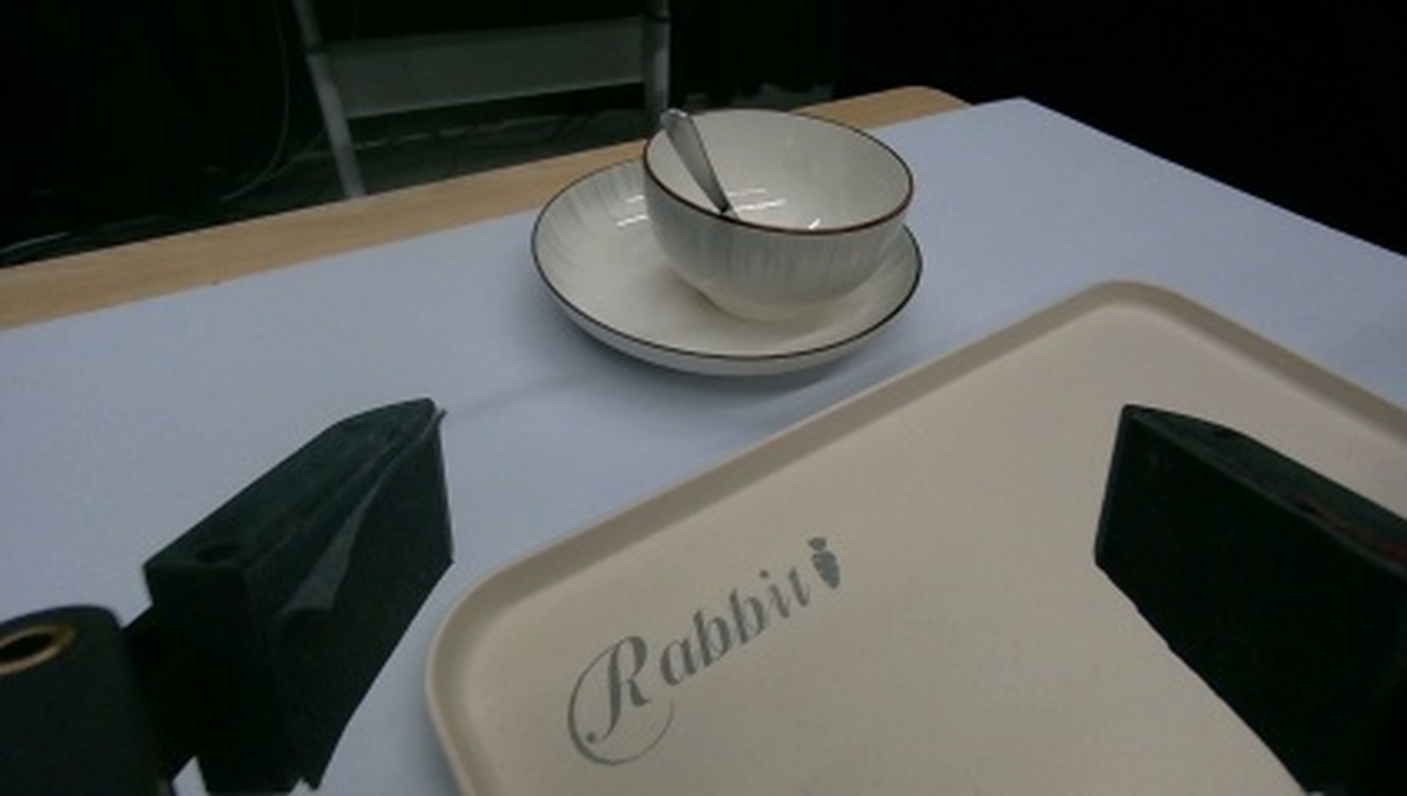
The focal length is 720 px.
How do the tray at pixel x=834, y=625 and the spoon at pixel x=675, y=124 compare, which is closer to the camera? The tray, I think.
For a 4 centimeters opening, is the white bowl at pixel x=817, y=184 narrow enough? no
Depth reading at the white bowl at pixel x=817, y=184, in cm? Its depth is about 34.3 centimeters.
Depth to the saucer at pixel x=618, y=290, please. (Unit: cm) 34.4 centimeters from the camera.
